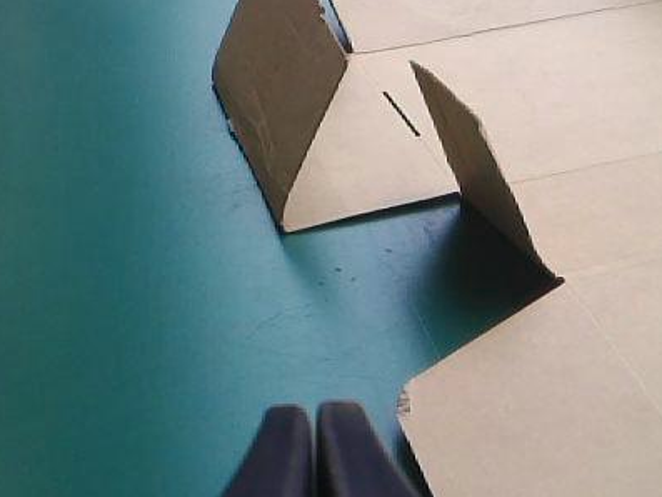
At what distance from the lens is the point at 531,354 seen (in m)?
0.365

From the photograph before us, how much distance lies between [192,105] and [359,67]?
4.74 inches

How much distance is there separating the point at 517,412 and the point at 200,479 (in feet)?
0.428

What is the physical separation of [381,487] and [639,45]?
568 mm

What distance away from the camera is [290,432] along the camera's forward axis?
0.344 ft

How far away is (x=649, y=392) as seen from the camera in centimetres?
34.9

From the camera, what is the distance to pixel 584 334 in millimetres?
375

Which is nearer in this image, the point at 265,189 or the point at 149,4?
the point at 265,189

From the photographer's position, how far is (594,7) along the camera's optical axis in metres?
0.639

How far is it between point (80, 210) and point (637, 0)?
454 millimetres

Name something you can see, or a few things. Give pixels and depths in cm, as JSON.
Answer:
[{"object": "raised side wall", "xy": [279, 79], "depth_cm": 45.6}]

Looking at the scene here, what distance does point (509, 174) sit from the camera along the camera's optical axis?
47.2 cm

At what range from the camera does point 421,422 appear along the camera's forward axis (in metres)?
0.336

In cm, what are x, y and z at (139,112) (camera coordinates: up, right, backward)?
(8.8, -12.4, -53.0)

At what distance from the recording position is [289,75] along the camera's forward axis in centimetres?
44.5

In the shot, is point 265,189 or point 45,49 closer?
point 265,189

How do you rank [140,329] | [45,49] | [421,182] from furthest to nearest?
1. [45,49]
2. [421,182]
3. [140,329]

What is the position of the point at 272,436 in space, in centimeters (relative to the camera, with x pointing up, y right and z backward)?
(-2.4, -0.7, -10.4)
